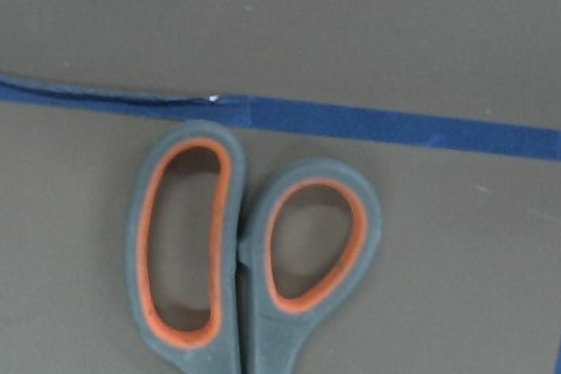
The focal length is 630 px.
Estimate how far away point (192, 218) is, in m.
0.196
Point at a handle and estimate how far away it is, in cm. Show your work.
Position in the image: (205, 354)
Opposite edges: (128, 287), (234, 287)
Size in pixels = 234 - 128 = 106 px
Actual size ≈ 3.3 cm
Distance from the camera = focal length * actual size / size in pixels = 630 * 3.3 / 106 = 19.6 cm
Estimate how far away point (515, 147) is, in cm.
20.2
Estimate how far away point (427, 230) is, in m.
0.204
